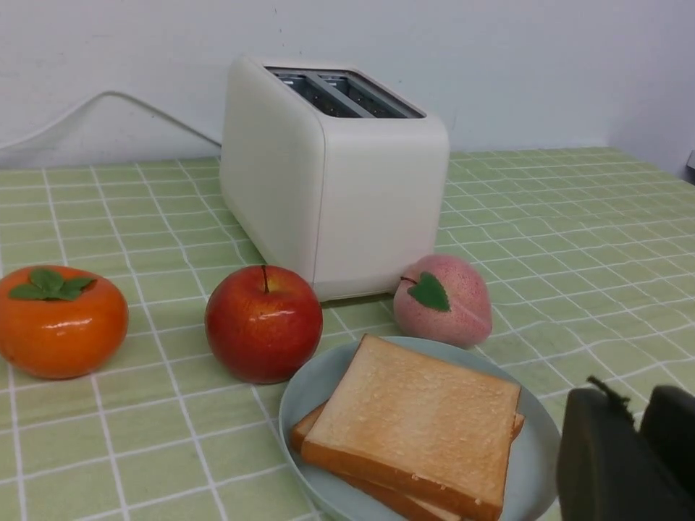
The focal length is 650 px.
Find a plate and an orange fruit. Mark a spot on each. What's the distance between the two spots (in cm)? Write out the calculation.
Plate: at (342, 501), depth ~ 37.1 cm
Orange fruit: at (56, 308), depth ~ 40.0 cm
Difference in the image plane ~ 20.6 cm
Depth difference = 40.0 - 37.1 = 2.9 cm
Distance = sqrt(difference in the image plane**2 + depth difference**2) = sqrt(20.6**2 + 2.9**2) = 20.8 cm
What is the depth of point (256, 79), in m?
0.55
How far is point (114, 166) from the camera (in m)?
0.74
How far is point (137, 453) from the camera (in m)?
0.39
